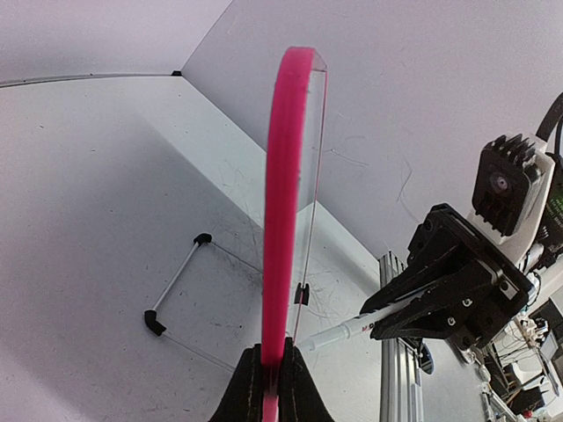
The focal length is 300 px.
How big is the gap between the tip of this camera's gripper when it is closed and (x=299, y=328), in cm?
30.4

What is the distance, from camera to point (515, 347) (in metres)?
2.146

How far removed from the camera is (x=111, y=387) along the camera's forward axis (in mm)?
178

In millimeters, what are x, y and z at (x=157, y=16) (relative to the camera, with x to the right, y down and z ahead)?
(-233, -379, 488)

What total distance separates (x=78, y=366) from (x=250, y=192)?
1.331 feet

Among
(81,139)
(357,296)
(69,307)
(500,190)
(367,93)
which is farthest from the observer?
(367,93)

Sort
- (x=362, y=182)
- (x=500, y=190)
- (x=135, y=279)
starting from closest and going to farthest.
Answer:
(x=500, y=190), (x=135, y=279), (x=362, y=182)

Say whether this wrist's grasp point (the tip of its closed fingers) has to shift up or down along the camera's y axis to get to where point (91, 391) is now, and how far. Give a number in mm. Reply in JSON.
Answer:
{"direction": "down", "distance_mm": 88}

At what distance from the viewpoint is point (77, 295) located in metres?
0.210

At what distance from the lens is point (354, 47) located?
60.3 centimetres

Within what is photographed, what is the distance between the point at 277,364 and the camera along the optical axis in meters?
0.078

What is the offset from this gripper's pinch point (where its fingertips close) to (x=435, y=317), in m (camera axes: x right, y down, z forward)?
(0.110, 0.025, 0.080)

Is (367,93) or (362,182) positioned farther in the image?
(362,182)

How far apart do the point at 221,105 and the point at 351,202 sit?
16.32 inches

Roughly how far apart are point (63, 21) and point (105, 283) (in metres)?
0.400

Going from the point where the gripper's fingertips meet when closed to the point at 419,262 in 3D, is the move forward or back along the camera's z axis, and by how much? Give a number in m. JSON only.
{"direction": "forward", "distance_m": 0.082}

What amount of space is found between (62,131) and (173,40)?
1.318 feet

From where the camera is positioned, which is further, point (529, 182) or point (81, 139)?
point (81, 139)

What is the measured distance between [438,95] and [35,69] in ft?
2.593

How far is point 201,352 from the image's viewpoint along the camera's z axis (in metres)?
0.258

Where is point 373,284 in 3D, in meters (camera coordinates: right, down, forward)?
(0.219, 0.174, 0.618)

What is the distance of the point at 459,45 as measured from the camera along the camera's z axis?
52.1cm

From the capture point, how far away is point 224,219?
0.430 meters

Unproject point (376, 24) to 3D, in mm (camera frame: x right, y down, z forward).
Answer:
(232, -412, 568)

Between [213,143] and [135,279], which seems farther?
[213,143]

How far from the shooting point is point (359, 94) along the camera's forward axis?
25.09 inches

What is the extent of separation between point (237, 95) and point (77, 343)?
0.663 meters
